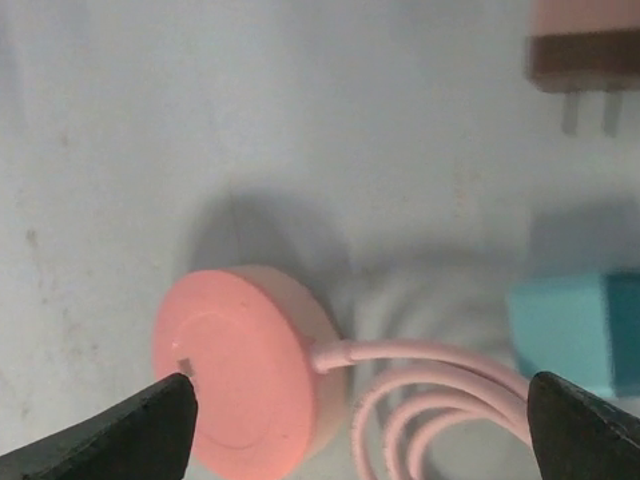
Q1. Where should a robot be, left or right of the plug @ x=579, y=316, to pull it away from the side edge of the picture it's nearest?
A1. Left

Q2. Is this statement false or true: the plug is not to the left of the round pink socket?
A2. True

